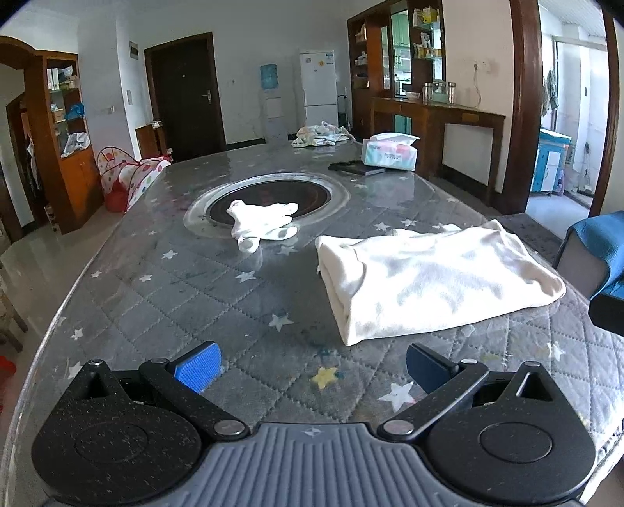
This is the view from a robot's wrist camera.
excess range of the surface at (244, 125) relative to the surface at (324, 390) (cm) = 366
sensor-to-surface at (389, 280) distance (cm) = 27
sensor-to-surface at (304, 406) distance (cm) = 20
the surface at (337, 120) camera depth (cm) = 373
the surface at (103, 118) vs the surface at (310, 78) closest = surface at (103, 118)
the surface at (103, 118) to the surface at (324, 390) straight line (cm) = 396
